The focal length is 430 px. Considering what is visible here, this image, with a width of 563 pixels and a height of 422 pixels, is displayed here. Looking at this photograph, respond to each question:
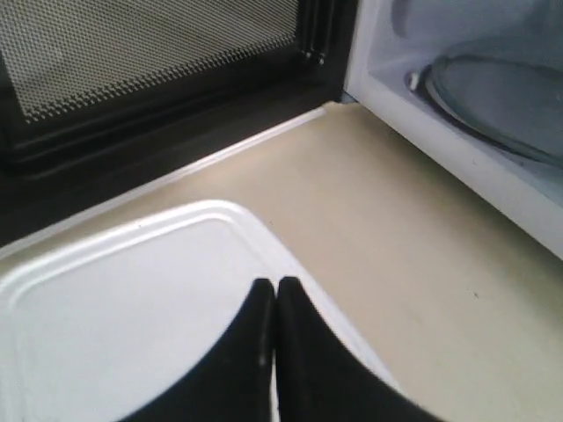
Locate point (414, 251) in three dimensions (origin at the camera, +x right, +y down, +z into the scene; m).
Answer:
(0.096, 0.042, 0.312)

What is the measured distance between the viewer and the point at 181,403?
0.205 ft

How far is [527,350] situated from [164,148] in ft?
0.890

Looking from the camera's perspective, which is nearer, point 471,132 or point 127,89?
point 127,89

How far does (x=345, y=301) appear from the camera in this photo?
27.5 centimetres

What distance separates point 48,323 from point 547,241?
0.314 metres

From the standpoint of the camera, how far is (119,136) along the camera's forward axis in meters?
0.295

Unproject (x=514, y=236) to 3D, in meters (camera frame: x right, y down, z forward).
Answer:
(0.176, 0.033, 0.330)

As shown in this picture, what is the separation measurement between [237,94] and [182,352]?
0.659ft

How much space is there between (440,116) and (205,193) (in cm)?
20.1

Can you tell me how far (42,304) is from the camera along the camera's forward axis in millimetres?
249

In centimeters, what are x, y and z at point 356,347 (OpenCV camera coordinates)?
(4.4, 8.9, 25.1)

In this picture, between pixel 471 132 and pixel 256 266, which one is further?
pixel 471 132

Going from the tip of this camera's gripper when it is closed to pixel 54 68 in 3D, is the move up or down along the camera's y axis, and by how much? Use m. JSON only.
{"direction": "up", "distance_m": 0.104}

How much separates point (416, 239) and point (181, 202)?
178mm

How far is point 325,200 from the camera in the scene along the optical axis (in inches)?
13.72

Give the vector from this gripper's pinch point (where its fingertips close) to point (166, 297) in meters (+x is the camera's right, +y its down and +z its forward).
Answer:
(-0.067, 0.030, 0.139)

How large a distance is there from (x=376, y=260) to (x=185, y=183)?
158 millimetres

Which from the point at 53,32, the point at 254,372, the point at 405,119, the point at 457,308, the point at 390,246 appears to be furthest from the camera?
the point at 405,119

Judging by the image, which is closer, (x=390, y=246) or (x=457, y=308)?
(x=457, y=308)

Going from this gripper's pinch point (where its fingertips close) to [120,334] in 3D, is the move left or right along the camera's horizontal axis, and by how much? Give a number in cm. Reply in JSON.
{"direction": "left", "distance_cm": 8.7}

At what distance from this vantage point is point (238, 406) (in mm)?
61

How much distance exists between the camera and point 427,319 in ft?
0.884

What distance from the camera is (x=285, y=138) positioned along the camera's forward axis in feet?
1.335

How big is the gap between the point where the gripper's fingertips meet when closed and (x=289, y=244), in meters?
0.187

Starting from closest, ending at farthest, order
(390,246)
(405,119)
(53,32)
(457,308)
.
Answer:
(53,32), (457,308), (390,246), (405,119)

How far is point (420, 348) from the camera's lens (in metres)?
0.255
